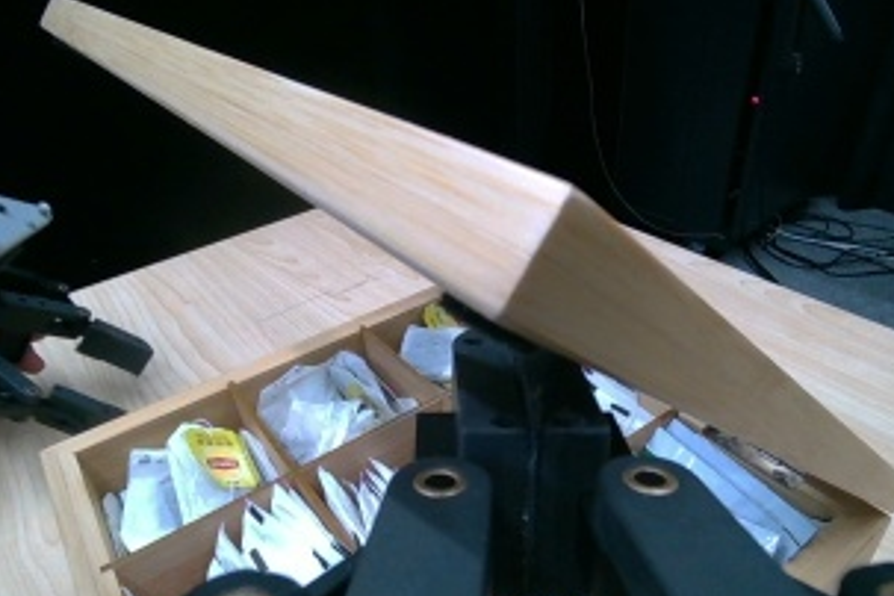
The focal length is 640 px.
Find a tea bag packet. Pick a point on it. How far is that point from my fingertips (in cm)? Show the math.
Where the fingertips would meet: pixel (504, 364), depth ≈ 11.2 cm
Tea bag packet: pixel (151, 511), depth ≈ 25.4 cm
Ahead = object depth − fingertip depth = 25.4 − 11.2 = 14.2 cm
Right of the fingertips ≈ -12.9 cm
Down from the fingertips ≈ 6.7 cm
Distance = √(ahead² + right² + down²) = √(14.2² + (-12.9)² + 6.7²) = 20.3 cm
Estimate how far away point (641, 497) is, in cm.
6.8
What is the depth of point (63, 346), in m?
0.463
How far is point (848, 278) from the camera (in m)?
1.809
